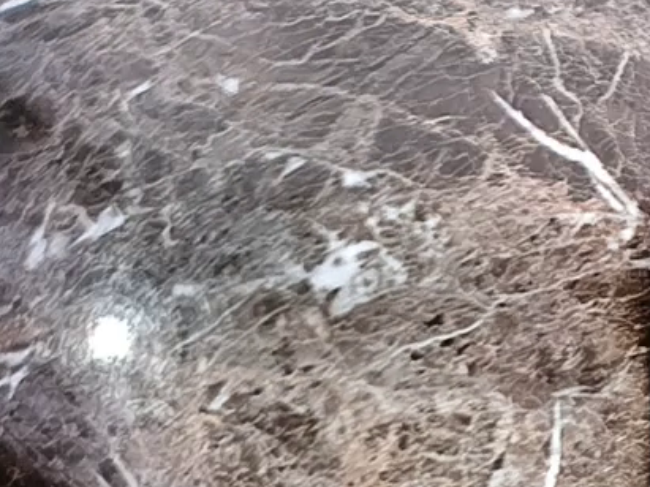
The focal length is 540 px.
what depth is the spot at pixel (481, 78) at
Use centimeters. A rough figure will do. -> Depth: 21 centimeters.
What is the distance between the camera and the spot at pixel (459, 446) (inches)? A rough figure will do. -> 7 inches.
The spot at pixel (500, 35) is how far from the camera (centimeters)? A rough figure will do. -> Somewhere near 21 centimeters.
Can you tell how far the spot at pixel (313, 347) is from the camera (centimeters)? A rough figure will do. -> It's 19 centimeters away.
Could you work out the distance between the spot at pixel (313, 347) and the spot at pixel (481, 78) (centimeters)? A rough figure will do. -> Roughly 13 centimeters.
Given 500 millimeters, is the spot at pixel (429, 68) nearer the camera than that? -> yes
